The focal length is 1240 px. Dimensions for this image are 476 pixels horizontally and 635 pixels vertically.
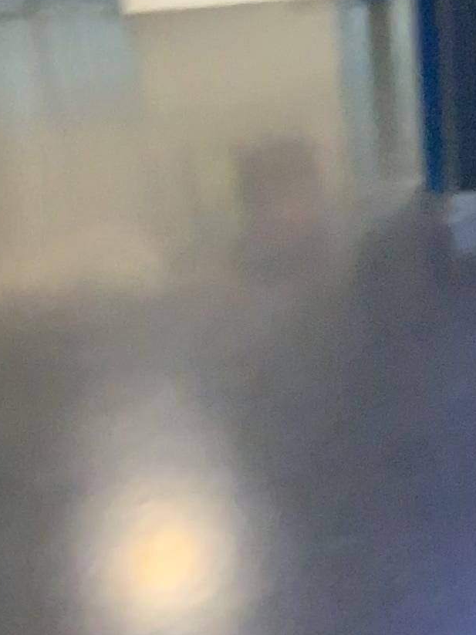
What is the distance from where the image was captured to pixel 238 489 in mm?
2562

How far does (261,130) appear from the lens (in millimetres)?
4857

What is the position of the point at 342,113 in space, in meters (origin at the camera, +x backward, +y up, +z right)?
(-4.91, 0.81, 0.41)

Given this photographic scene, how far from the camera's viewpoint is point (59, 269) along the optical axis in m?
3.74

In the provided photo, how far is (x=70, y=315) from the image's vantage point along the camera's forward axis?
3431mm

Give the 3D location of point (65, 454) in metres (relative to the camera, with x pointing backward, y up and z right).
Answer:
(-2.76, -0.29, -0.37)

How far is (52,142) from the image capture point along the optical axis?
16.4ft

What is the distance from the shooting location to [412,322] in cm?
318

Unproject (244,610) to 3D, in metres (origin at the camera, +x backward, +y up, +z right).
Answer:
(-2.22, -0.51, 0.01)

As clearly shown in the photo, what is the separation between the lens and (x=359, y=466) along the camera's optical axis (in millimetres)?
2590

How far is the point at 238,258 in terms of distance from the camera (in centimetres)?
369

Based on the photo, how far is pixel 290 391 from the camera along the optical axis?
115 inches
